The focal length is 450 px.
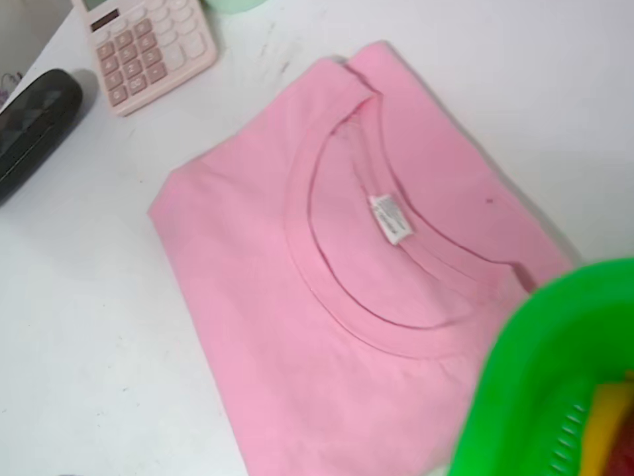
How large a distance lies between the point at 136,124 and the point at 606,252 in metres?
0.373

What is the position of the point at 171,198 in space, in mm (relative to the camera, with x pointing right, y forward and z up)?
(-120, 359, 30)

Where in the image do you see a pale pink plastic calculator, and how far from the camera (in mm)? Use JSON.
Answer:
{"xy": [146, 32], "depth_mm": 410}

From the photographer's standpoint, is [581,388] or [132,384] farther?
[132,384]

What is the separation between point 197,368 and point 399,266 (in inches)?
6.14

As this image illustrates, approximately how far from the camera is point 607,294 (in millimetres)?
189

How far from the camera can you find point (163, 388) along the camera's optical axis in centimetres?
31.2

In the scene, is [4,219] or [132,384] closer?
[132,384]

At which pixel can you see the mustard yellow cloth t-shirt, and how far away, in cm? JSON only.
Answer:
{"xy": [603, 432], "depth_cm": 22.3}

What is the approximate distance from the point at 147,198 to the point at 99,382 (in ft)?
0.468

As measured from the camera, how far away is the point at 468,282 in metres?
0.284

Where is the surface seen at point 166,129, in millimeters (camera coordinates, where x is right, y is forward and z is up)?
(-134, 389, 89)

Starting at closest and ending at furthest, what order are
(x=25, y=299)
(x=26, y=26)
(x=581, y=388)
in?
(x=581, y=388), (x=25, y=299), (x=26, y=26)

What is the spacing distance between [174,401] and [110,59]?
11.83 inches

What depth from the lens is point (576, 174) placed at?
29.1cm

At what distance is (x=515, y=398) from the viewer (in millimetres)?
188

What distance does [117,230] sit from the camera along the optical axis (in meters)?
0.367

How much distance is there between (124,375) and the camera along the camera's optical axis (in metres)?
0.322

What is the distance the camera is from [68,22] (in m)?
0.479

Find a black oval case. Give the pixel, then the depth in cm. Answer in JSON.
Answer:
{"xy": [14, 139], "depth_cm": 39.6}
